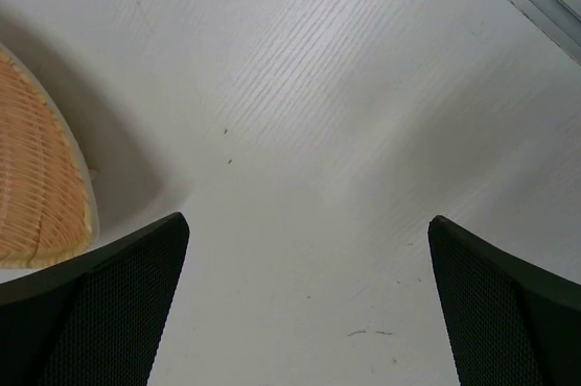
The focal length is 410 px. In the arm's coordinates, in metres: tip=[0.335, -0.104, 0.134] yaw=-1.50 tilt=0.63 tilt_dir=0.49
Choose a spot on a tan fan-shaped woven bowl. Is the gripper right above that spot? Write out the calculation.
Tan fan-shaped woven bowl: pixel (44, 224)
Where the gripper would land: (370, 147)
Error right in the picture ≈ -0.276 m
Error up in the picture ≈ -0.084 m
Picture right, in the arm's axes = (cos(yaw), sin(yaw)) = (cos(-1.50), sin(-1.50)) = (0.071, -0.997)
Picture up, in the arm's axes = (-sin(yaw), cos(yaw)) = (0.997, 0.071)
Move = error right × picture right + error up × picture up = -0.276 × (0.071, -0.997) + (-0.084) × (0.997, 0.071) = (-0.103, 0.269) m
Goal = tip + move = (0.335, -0.104) + (-0.103, 0.269) = (0.232, 0.165) m
Distance to move = √((-0.103)² + 0.269²) = 0.288 m
Lined up (within 0.02 m)? 0.288 ≥ 0.02, so no
